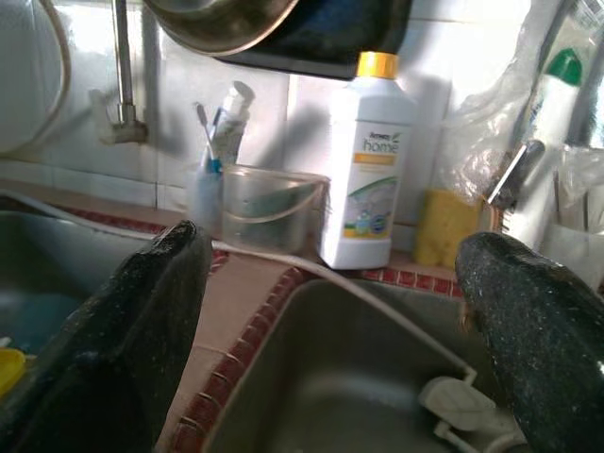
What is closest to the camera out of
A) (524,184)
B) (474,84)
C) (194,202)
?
(524,184)

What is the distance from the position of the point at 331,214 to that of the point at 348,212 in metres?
0.022

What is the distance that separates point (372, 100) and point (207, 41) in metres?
0.210

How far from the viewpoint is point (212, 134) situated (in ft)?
1.406

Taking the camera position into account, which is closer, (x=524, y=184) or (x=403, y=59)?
(x=524, y=184)

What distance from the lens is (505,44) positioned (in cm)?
40.3

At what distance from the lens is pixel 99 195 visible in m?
0.587

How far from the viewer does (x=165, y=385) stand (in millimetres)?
72

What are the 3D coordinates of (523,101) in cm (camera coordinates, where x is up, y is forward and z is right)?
(11.5, 36.6, 21.3)

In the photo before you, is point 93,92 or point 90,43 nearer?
point 93,92

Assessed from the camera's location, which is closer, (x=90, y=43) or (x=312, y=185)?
(x=312, y=185)

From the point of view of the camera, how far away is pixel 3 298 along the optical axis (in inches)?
20.94

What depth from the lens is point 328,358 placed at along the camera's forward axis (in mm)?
441

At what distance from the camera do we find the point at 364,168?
382mm

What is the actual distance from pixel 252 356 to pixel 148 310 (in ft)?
0.756

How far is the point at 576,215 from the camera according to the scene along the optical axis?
38.0cm

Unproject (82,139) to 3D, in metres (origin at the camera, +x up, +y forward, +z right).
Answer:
(0.122, 0.565, -0.328)

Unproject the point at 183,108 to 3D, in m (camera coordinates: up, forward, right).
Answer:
(0.153, 0.515, -0.161)

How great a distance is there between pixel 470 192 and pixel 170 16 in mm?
378

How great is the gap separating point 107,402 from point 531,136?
38.2cm

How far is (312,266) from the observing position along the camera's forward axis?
0.409 metres

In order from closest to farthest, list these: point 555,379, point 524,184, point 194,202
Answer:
point 555,379 < point 524,184 < point 194,202

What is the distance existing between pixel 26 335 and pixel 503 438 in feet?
1.575
